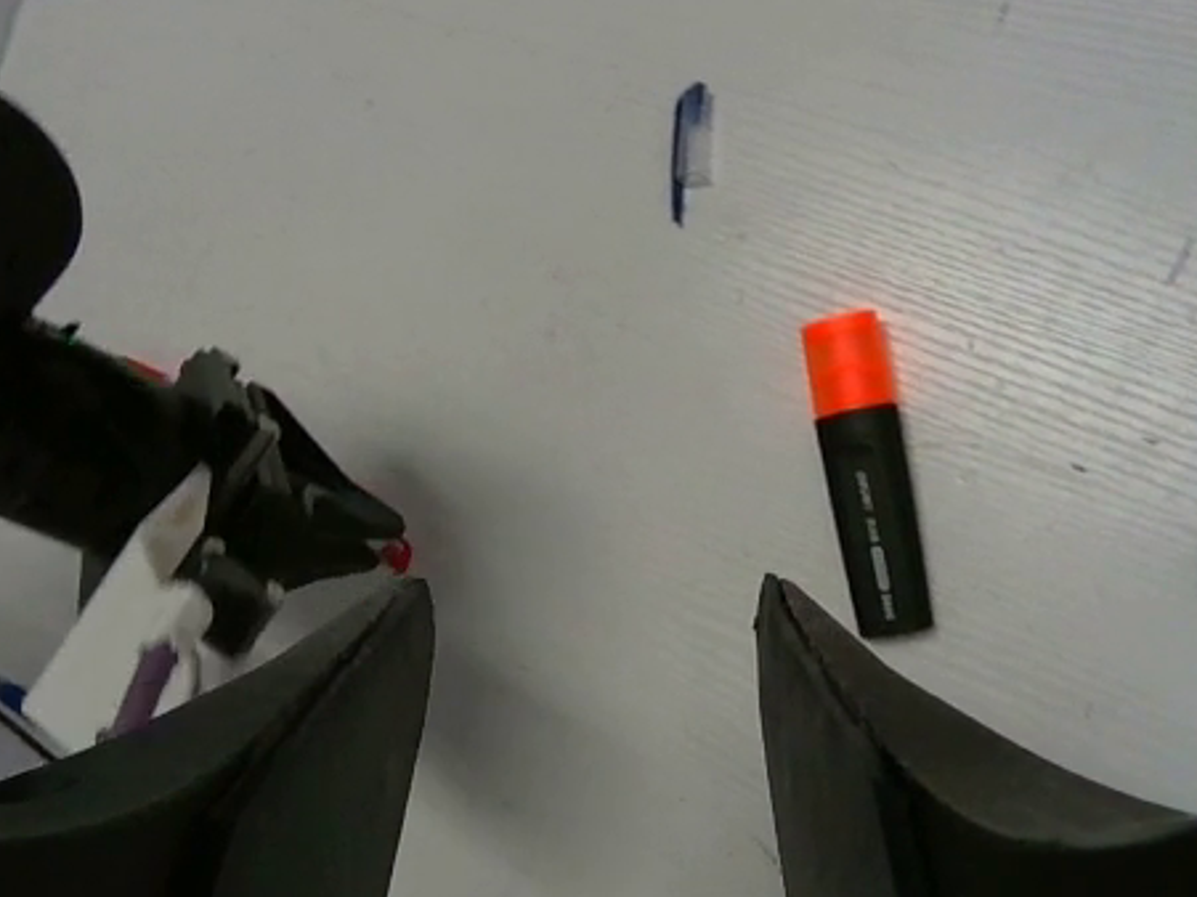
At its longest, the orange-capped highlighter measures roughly 10.5 cm.
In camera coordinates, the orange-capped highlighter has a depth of 33.5 cm.
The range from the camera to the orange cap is 33.9 cm.
